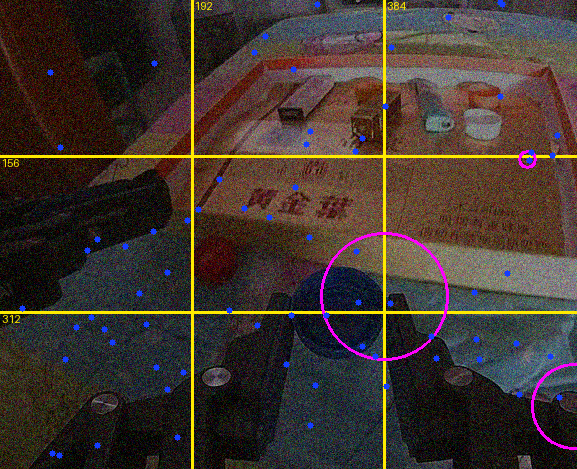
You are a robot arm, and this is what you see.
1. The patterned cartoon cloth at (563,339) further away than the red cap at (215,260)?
No.
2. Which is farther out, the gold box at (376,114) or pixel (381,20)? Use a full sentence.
When the gold box at (376,114) and pixel (381,20) are compared by camera distance, the farther is pixel (381,20).
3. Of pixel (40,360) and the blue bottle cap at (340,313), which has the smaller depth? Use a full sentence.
Of pixel (40,360) and the blue bottle cap at (340,313), the lower depth value goes to the blue bottle cap at (340,313).
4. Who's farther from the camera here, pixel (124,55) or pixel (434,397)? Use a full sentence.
Out of pixel (124,55) and pixel (434,397), the one further from the camera is pixel (124,55).
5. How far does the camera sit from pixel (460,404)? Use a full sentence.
The camera is separated from pixel (460,404) by 2.8 inches.
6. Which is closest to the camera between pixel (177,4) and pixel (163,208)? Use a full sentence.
Of pixel (177,4) and pixel (163,208), the one in front from the camera's view is pixel (163,208).
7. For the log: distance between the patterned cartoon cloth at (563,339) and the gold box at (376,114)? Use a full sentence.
Between the patterned cartoon cloth at (563,339) and the gold box at (376,114), the distance is 7.9 inches.
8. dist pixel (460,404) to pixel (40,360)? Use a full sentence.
Pixel (40,360) lies at a distance from pixel (460,404) of about 10.5 inches.
